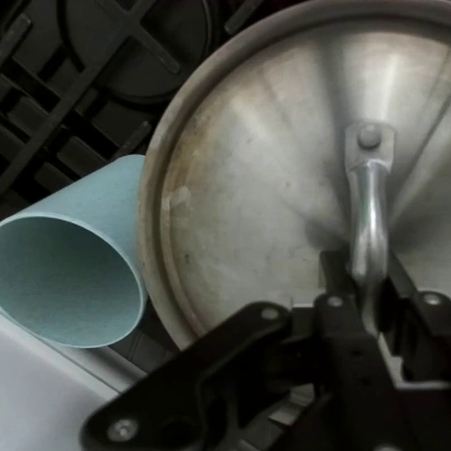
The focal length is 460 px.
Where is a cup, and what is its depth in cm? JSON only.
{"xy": [59, 282], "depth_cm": 28.9}
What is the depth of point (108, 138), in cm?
37.7
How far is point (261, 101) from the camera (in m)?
0.174
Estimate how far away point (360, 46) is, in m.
0.165
